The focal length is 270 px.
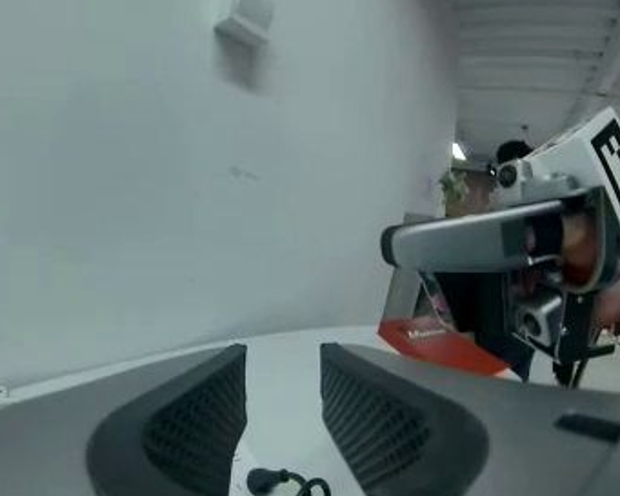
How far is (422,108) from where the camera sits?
3.756 feet

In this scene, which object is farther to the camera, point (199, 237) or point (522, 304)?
point (199, 237)

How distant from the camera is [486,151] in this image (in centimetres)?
448.0

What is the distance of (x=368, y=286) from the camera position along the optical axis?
1.063 metres

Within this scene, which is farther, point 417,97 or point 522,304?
point 417,97

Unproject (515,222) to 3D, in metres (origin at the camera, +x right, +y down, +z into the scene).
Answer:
(0.112, -0.011, 0.133)

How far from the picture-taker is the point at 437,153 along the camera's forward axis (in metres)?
1.495

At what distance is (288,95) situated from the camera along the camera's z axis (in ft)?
1.605

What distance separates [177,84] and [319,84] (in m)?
0.345

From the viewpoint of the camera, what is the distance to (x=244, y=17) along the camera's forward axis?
32.0 cm

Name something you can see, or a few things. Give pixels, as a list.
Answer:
- black plug (268, 484)

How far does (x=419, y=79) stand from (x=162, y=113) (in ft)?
3.779

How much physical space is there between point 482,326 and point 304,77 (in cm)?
54.4

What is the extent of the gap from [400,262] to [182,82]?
375 mm

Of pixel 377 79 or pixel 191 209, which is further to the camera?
pixel 377 79

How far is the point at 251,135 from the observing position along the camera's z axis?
45.0cm

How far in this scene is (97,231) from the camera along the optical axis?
292 mm

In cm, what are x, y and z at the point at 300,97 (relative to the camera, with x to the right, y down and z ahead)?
(-1.3, -31.4, 51.9)
